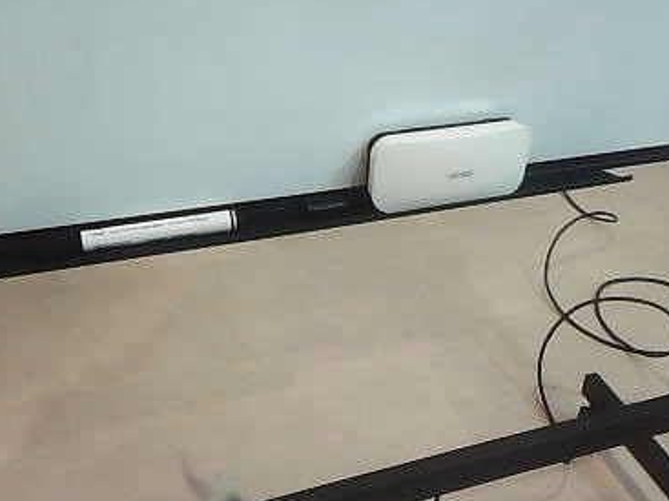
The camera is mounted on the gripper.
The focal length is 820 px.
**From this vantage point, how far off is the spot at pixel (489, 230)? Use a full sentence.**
The camera is separated from the spot at pixel (489, 230) by 1.8 m.

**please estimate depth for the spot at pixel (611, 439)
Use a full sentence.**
Looking through the camera, the spot at pixel (611, 439) is about 0.9 m away.

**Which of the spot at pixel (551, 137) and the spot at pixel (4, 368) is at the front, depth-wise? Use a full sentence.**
In this photo, of the spot at pixel (551, 137) and the spot at pixel (4, 368), the one closer to the camera is the spot at pixel (551, 137).

